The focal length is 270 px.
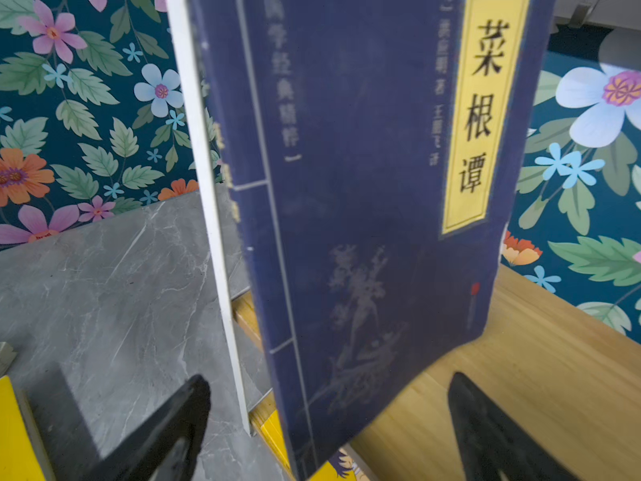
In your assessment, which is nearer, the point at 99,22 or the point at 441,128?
the point at 441,128

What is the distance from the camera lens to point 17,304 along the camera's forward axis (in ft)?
1.226

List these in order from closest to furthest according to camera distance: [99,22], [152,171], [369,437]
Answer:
[369,437] < [99,22] < [152,171]

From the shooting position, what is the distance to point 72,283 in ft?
1.333

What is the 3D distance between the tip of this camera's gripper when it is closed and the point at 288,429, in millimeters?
24

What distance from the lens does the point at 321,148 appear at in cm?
7.8

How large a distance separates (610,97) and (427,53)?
27.1 centimetres

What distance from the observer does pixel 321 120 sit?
0.075 meters

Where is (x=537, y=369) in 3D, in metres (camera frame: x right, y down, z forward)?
(0.137, 0.077, 0.171)

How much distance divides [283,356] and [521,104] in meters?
0.135

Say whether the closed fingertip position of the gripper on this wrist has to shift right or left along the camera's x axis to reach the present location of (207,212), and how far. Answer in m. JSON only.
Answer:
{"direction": "left", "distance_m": 0.053}

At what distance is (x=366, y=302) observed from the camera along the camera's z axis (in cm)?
10.8

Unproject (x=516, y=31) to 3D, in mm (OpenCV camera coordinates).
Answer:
(73, -73, 97)

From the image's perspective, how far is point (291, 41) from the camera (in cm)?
6.5

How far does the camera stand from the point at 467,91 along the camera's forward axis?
0.321 ft

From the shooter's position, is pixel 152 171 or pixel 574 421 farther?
pixel 152 171

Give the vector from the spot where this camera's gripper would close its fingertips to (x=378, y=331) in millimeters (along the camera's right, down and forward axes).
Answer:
(24, -11, 22)

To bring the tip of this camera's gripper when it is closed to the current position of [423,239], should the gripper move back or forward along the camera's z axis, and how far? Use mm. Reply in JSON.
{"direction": "forward", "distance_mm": 19}

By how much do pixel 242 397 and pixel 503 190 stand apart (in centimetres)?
24.5

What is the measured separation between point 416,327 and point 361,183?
80mm

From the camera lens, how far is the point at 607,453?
14.1cm

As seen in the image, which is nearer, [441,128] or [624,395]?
[441,128]

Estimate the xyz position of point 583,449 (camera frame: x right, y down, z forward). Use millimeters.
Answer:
(137, 102, 141)

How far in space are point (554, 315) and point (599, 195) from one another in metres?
0.143

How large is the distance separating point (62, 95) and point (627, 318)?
0.811 meters

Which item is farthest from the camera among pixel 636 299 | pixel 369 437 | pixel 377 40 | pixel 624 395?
pixel 636 299

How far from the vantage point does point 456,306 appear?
0.482 ft
